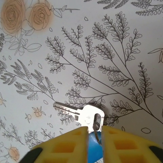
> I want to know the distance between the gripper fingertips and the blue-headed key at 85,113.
2.4 cm
